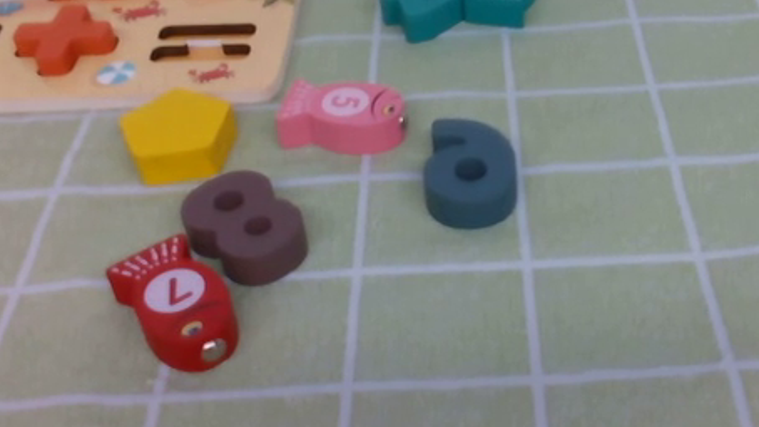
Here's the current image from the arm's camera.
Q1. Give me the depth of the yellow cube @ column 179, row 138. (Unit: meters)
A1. 0.377 m

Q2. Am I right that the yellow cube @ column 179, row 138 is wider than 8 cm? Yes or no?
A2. no

